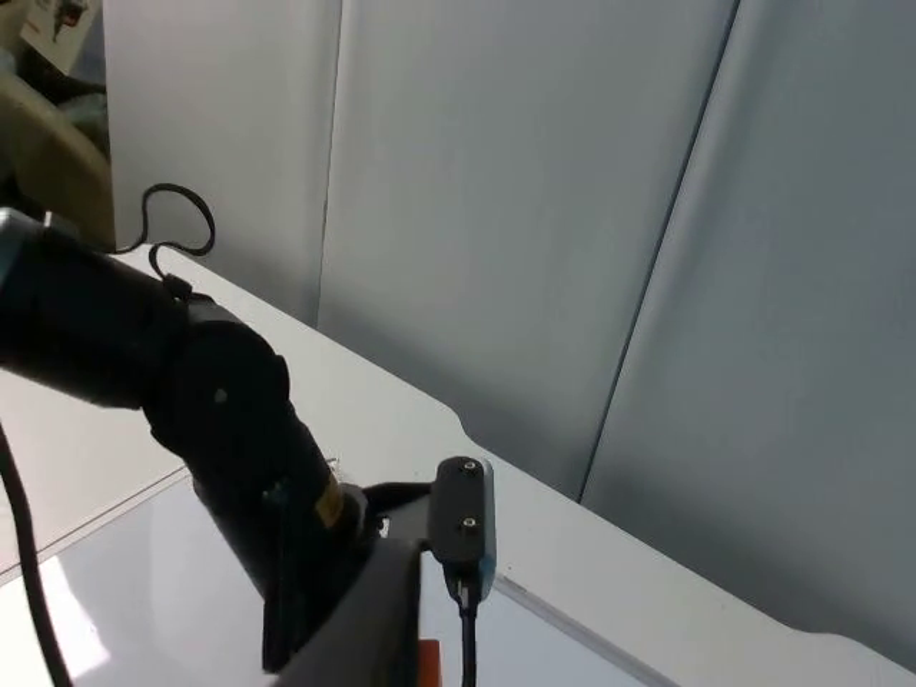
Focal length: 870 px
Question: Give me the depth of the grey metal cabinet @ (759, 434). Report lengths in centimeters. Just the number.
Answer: 75.7

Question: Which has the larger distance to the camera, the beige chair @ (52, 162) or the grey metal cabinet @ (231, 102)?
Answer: beige chair

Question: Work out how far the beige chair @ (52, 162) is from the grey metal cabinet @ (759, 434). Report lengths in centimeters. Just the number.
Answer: 158.0

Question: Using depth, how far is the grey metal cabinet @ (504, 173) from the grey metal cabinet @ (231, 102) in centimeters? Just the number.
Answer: 37.9

